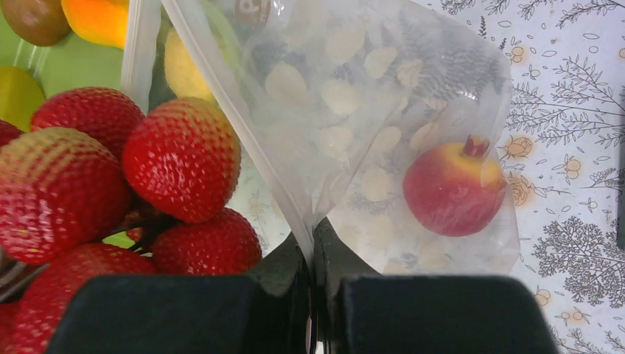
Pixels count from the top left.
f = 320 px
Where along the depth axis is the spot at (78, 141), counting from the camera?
The camera is 98 mm from the spot at (78, 141).
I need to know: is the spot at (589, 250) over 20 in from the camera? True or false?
false
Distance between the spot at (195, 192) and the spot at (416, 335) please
91 mm or so.
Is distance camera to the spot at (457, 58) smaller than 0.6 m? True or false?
true
